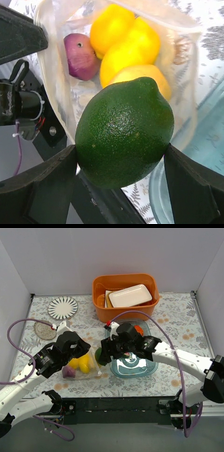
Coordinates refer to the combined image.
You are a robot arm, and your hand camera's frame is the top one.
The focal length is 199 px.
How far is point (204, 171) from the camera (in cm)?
9.3
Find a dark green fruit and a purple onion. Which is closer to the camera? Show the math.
Dark green fruit: at (125, 131), depth ≈ 11.8 cm
Purple onion: at (81, 56), depth ≈ 31.0 cm
Comparison: 11.8 < 31.0
Closer to the camera: dark green fruit
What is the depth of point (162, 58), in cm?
31.3
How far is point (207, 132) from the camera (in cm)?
28.4
